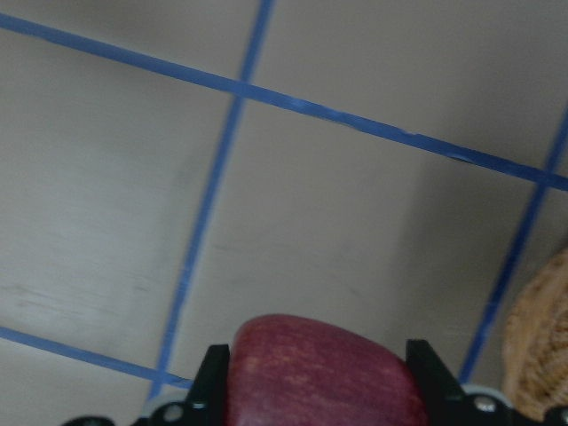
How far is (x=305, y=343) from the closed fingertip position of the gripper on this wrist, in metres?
0.02

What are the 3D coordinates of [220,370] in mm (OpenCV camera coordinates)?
(-22, 52, 137)

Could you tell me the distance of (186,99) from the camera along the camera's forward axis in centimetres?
30.3

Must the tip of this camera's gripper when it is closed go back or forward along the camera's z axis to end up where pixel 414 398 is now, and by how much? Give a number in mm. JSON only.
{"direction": "back", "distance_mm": 26}

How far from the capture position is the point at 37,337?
1.099 ft

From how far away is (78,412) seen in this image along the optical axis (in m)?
0.34

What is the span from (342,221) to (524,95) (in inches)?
6.30

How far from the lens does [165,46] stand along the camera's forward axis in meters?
0.30

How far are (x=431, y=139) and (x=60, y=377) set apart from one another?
0.35 metres

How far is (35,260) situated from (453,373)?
0.34 m

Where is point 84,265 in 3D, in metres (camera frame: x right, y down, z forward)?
(-0.158, 0.042, 0.325)

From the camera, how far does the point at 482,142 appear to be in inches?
11.93

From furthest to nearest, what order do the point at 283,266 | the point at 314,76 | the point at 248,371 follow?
the point at 283,266 > the point at 314,76 > the point at 248,371

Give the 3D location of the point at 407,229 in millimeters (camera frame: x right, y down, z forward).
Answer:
(93, 12, 314)

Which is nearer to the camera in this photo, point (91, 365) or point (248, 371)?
point (248, 371)

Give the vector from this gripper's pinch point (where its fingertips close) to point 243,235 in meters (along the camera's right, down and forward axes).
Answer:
(-0.044, -0.040, 0.158)

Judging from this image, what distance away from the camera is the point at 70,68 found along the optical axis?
30.2 cm

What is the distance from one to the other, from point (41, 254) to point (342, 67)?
27.2cm

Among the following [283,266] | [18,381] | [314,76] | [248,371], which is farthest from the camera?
[18,381]

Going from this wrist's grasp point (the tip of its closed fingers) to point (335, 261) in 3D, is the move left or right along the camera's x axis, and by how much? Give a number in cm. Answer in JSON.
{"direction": "right", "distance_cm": 2.6}

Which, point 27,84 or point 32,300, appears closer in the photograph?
point 27,84

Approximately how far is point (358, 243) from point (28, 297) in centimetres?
26.6

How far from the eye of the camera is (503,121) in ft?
0.99

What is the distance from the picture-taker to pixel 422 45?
294mm

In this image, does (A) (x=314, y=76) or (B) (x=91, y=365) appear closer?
(A) (x=314, y=76)

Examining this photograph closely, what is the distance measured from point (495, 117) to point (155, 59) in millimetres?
251

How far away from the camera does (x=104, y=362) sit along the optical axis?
33.7 cm
